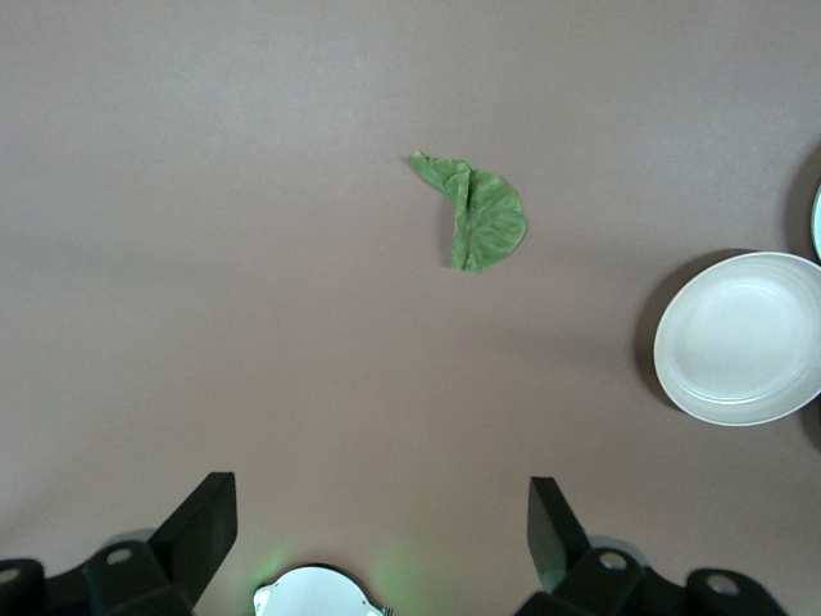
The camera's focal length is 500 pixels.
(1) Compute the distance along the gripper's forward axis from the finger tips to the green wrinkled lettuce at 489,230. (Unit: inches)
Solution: About 15.2 in.
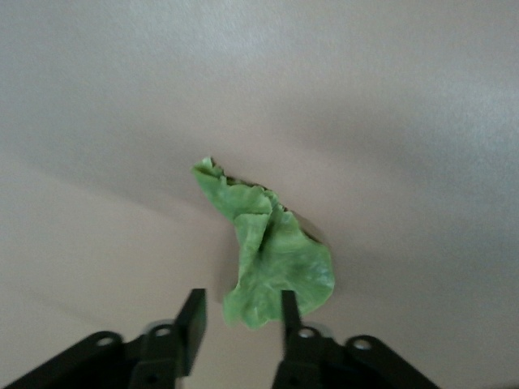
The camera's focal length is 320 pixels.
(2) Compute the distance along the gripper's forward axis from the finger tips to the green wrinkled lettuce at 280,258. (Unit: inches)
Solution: About 2.9 in.
